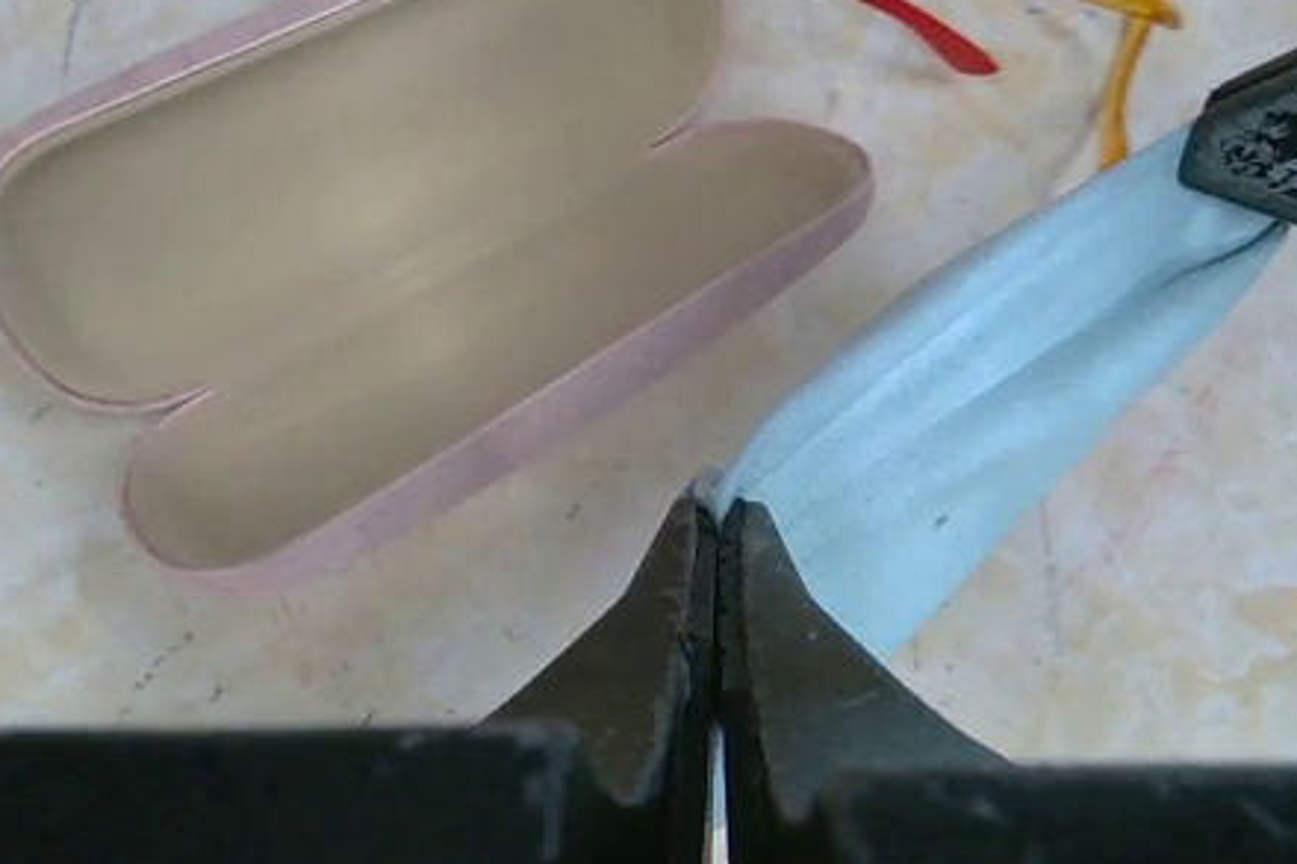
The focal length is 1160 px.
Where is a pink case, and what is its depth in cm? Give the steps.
Position in the image: (390, 228)
Opposite edges: (84, 402), (721, 36)
Size in the image = sqrt((721 - 84)^2 + (402 - 36)^2) = 735 px
True size: about 15.4 cm
Depth = focal length * true size / size in the image = 1160 * 15.4 / 735 = 24.3 cm
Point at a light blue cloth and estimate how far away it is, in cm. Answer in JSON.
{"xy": [900, 464], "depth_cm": 15.6}
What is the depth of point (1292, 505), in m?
0.320
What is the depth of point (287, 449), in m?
0.231
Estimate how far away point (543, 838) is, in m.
0.035
